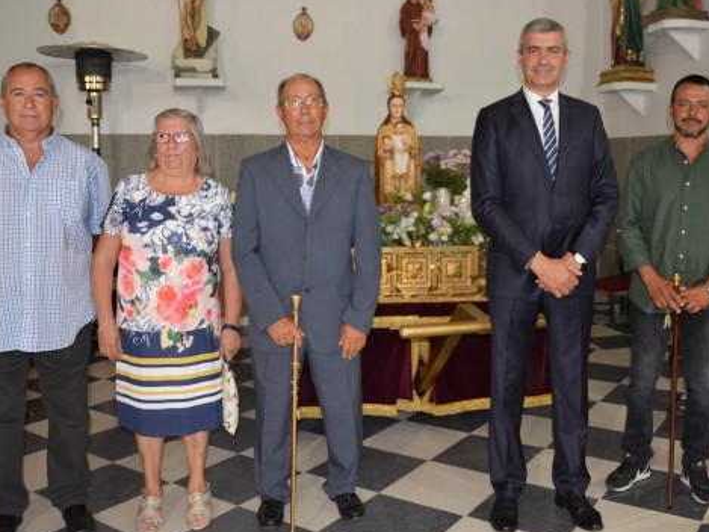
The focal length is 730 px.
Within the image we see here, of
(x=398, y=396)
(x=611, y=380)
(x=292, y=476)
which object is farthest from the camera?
(x=611, y=380)

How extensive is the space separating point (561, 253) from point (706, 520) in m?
1.28

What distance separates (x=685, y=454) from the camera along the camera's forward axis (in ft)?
10.3

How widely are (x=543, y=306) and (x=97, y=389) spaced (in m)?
3.46

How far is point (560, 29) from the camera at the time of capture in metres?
2.67

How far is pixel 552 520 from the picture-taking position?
2.97 m

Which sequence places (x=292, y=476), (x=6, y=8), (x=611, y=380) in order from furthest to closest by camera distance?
1. (x=6, y=8)
2. (x=611, y=380)
3. (x=292, y=476)

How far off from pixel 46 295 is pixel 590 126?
2.17 m

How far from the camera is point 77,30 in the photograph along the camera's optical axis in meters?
7.05

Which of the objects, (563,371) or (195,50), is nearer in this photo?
(563,371)

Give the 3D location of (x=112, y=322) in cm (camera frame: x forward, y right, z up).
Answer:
(295, -94, -22)

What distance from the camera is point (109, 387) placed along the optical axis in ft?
17.0

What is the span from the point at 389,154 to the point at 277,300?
7.46 ft

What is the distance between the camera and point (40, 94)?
2783mm

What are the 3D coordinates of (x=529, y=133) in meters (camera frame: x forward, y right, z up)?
(2.77, 0.68, 0.52)

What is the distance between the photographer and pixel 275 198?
9.40 feet

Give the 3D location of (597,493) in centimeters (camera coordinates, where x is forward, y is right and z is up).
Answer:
(323, 110, -103)

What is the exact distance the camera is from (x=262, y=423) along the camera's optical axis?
3.01 metres

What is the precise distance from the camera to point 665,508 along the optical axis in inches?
120

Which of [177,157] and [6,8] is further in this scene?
[6,8]

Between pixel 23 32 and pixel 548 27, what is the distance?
5.83 m

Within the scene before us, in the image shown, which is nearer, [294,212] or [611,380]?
[294,212]

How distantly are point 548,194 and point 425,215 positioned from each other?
132cm
